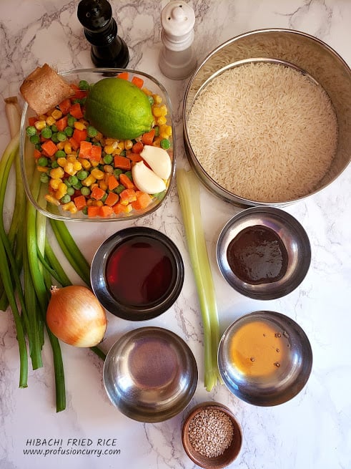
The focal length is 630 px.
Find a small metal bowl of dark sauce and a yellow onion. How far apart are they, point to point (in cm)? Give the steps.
Small metal bowl of dark sauce: pixel (264, 253), depth: about 66.5 cm
Yellow onion: pixel (76, 316), depth: about 62.2 cm
Gap in the image plane: about 20.1 cm
Depth gap = 66.5 - 62.2 = 4.3 cm
Distance = sqrt(gap in the image plane^2 + depth gap^2) = sqrt(20.1^2 + 4.3^2) = 20.6 cm
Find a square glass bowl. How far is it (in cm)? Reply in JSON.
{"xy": [43, 188], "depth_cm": 65.0}
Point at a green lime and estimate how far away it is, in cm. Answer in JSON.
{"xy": [119, 109], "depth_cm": 58.9}
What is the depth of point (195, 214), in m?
0.668
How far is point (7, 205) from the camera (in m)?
0.680
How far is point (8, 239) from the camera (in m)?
0.667
